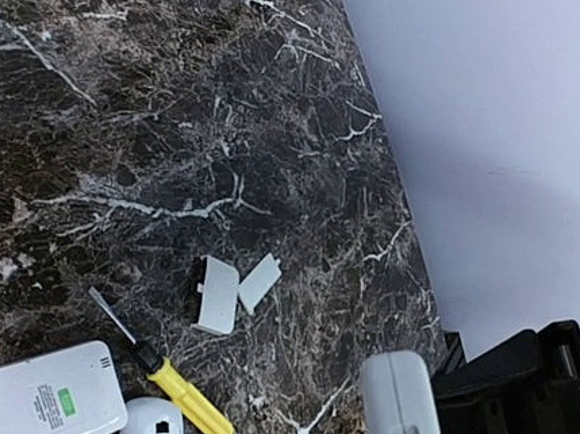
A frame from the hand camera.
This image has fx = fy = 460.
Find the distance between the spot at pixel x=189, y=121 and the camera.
37.7 cm
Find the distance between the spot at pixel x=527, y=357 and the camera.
18.3 cm
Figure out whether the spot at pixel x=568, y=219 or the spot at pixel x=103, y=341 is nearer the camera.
the spot at pixel x=103, y=341
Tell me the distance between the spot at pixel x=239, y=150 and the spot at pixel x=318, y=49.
25.6 cm
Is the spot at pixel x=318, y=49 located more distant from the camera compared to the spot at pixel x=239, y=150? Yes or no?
yes
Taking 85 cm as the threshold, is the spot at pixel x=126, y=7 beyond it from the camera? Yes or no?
no
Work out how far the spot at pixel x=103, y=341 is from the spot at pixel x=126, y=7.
26.0 cm
